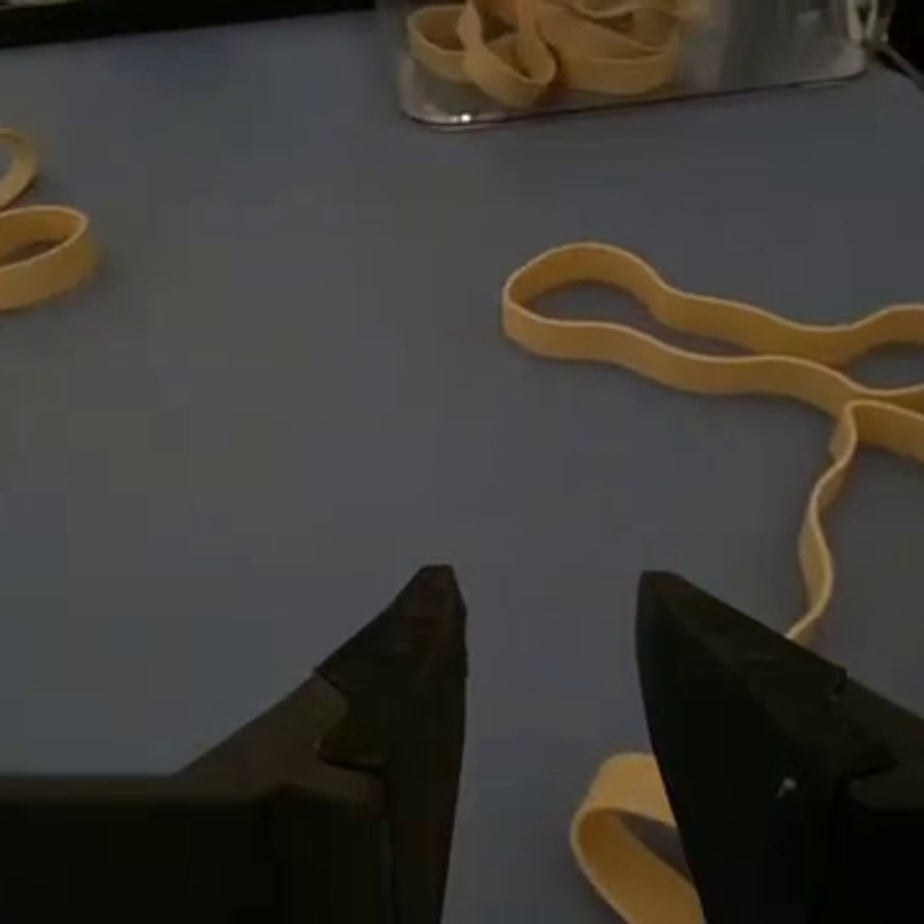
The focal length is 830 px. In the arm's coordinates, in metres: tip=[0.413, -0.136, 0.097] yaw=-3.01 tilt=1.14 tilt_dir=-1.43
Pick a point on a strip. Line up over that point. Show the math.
Strip: at (794, 358)
Where the gripper would land: (543, 877)
Error right in the picture ≈ 0.082 m
Error up in the picture ≈ 0.139 m
Picture right, in the arm's axes = (cos(yaw), sin(yaw)) = (cos(-3.01), sin(-3.01)) = (-0.991, -0.131)
Picture up, in the arm's axes = (-sin(yaw), cos(yaw)) = (0.131, -0.991)
Move = error right * picture right + error up * picture up = 0.082 * (-0.991, -0.131) + 0.139 * (0.131, -0.991) = (-0.063, -0.148) m
New position = tip + move = (0.413, -0.136) + (-0.063, -0.148) = (0.350, -0.284) m
Distance to move = sqrt((-0.063)^2 + (-0.148)^2) = 0.161 m
Already lined up (within 0.02 m)? 0.161 >= 0.02, so no
